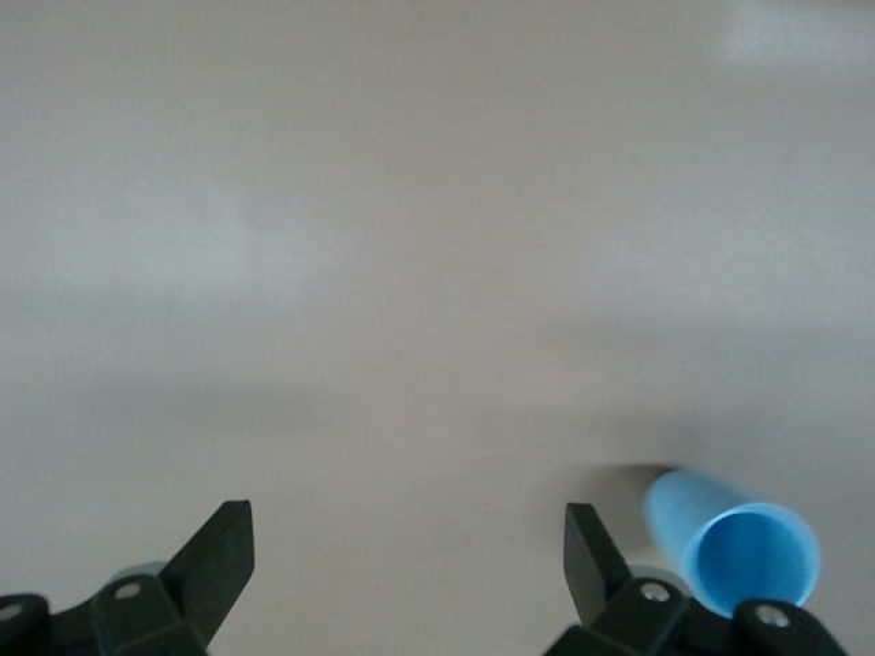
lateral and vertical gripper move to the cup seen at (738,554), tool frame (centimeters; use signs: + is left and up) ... (-22.2, -11.3)
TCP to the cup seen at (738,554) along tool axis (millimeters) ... 201
